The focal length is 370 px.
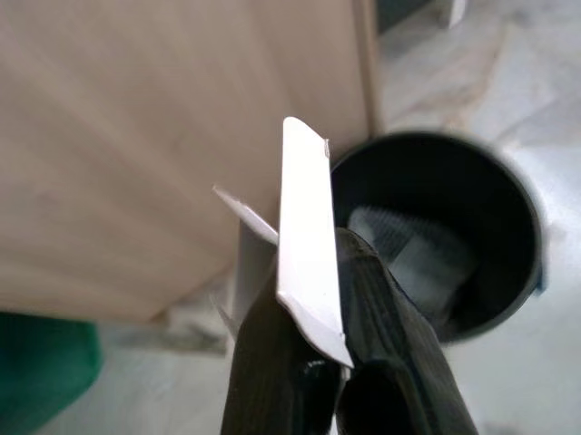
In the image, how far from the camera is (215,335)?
0.795 m

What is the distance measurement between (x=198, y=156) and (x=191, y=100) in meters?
0.082

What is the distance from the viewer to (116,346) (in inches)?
33.25

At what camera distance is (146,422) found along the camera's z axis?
0.785m

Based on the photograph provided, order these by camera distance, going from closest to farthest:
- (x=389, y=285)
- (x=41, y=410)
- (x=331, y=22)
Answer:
(x=389, y=285) < (x=331, y=22) < (x=41, y=410)

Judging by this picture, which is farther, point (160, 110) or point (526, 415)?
point (526, 415)

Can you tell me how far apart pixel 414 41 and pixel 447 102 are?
7.75 inches

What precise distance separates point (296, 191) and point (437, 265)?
2.168 feet

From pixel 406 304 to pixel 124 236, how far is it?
0.480 m

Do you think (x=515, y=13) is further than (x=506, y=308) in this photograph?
Yes

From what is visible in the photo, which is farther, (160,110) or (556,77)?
(556,77)

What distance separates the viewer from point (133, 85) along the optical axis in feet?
1.060

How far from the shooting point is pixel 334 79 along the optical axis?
452 mm

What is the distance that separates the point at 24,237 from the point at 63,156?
0.120 metres

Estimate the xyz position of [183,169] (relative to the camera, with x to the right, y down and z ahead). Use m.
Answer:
(-0.131, -0.054, 0.439)

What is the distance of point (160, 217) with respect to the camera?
0.485 metres

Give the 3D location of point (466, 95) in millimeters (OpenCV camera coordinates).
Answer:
(393, -274, 834)

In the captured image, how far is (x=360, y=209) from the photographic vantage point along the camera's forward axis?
631 millimetres

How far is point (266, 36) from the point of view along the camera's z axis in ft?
1.162

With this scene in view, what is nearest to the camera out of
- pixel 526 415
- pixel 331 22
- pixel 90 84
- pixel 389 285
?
pixel 389 285

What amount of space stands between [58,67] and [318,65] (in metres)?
0.258

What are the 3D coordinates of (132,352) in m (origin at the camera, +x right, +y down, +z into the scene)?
(-0.368, 0.314, 0.832)

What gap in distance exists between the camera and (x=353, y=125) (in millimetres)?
548
